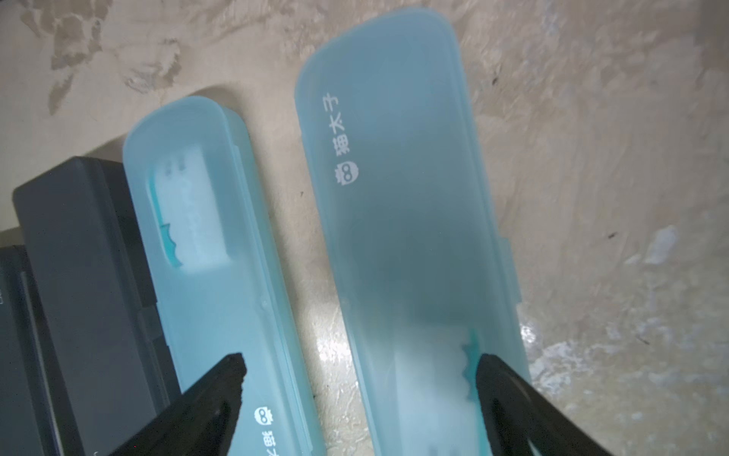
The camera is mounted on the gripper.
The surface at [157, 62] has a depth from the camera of 16.0 cm.
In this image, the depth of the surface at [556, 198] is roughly 11.3 cm.
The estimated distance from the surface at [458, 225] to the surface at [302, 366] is 11.3 cm.
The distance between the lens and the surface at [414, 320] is 11.8 cm.
